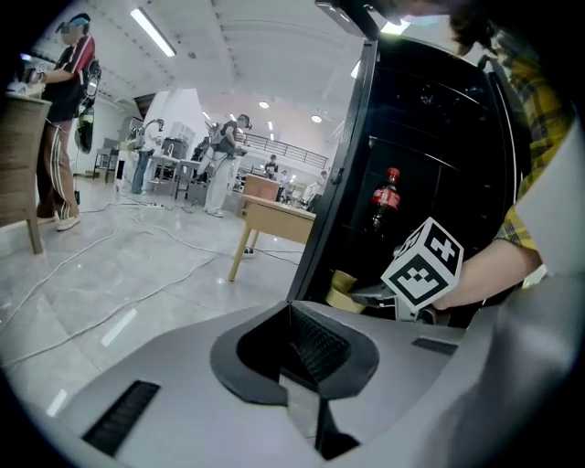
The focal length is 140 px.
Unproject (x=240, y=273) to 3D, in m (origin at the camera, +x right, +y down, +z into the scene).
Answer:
(-0.307, 0.242, 0.786)

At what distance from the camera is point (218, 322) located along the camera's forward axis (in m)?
0.069

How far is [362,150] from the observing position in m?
0.224

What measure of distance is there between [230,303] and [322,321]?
60.8cm

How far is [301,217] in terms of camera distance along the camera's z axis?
0.591 m

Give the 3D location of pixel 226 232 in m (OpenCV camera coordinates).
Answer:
(-0.689, -0.011, 1.369)

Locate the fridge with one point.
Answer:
[430, 119]

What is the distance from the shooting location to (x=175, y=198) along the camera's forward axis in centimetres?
213.8

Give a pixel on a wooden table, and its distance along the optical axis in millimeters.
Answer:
[274, 215], 595 millimeters

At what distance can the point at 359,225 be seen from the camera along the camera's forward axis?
29.3cm

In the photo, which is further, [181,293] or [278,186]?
[278,186]

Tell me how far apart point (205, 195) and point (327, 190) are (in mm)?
2882

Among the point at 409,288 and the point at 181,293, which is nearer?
the point at 409,288

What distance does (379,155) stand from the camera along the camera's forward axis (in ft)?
0.863

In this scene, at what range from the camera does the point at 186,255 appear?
2.433ft

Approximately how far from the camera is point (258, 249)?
1213mm

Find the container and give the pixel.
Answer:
(343,288)

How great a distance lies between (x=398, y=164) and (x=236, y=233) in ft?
4.868

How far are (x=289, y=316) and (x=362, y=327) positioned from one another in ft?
0.182

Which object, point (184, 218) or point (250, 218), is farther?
point (184, 218)
